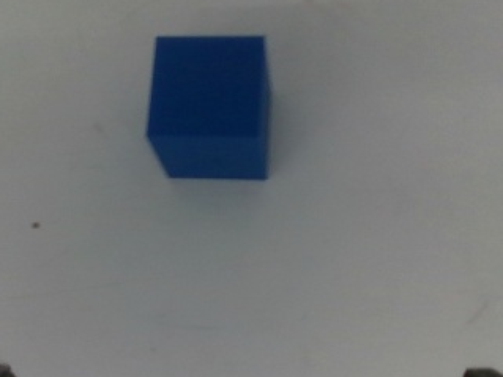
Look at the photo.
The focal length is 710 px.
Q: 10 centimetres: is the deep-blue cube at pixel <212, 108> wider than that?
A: no
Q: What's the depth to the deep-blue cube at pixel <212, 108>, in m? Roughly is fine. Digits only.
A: 0.32
